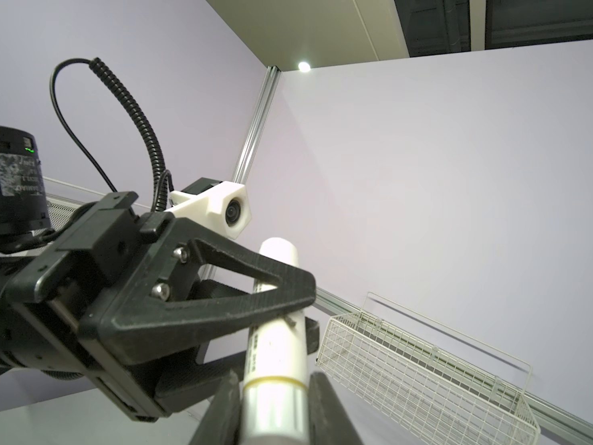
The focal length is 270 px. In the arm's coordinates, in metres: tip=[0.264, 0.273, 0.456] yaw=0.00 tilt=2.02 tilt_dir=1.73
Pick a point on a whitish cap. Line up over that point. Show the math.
Whitish cap: at (274, 421)
Going straight down, the gripper lands at: (273, 388)
Gap right in the picture ≈ 0.001 m
Gap up in the picture ≈ -0.013 m
Picture right, in the arm's axes = (cos(yaw), sin(yaw)) = (cos(0.00), sin(0.00)) = (1.000, 0.000)
Picture up, in the arm's axes = (-sin(yaw), cos(yaw)) = (0.000, 1.000)
Move = gap right · picture right + gap up · picture up = 0.001 · (1.000, 0.000) + (-0.013) · (0.000, 1.000) = (0.001, -0.013) m
Target = tip + move = (0.264, 0.273) + (0.001, -0.013) = (0.265, 0.260) m
Distance to move = √(0.001² + (-0.013)²) = 0.013 m
Lined up before the move (within 0.02 m)? 0.013 < 0.02, so yes
